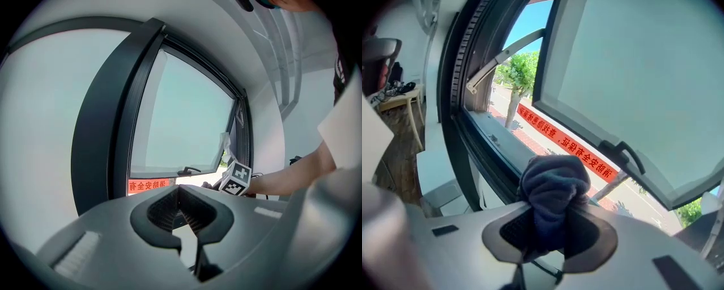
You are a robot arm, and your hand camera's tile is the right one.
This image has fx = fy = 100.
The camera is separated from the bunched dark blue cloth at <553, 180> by 85 mm.
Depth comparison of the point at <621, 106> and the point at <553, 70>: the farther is the point at <553, 70>.
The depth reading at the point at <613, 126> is 271 mm.
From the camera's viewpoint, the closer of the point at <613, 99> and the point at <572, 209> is the point at <572, 209>.
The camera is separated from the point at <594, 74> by 238 mm.
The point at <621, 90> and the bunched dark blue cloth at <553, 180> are 309 mm apart.
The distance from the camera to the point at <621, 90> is 209 mm.
